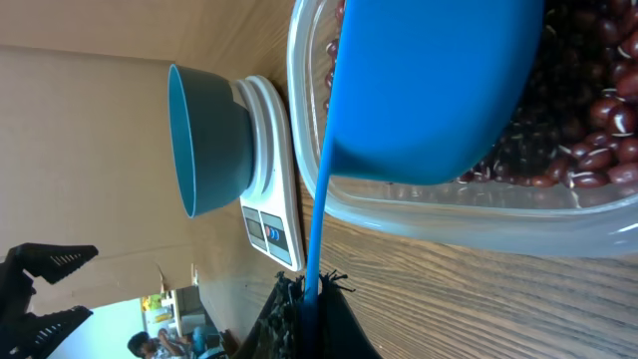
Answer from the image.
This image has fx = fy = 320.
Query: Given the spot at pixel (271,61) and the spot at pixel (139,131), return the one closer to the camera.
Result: the spot at pixel (271,61)
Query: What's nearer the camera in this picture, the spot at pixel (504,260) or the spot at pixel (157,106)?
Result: the spot at pixel (504,260)
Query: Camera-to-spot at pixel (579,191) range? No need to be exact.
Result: 4 inches
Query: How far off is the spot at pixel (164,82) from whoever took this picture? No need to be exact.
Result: 42 inches
